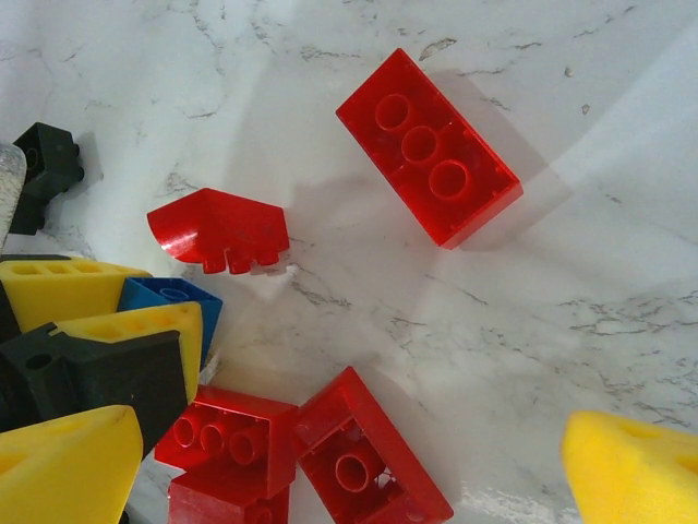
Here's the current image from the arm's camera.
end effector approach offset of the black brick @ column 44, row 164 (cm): 16.7
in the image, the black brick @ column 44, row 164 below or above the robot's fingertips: above
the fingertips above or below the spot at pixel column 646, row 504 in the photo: above
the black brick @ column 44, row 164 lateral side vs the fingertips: left
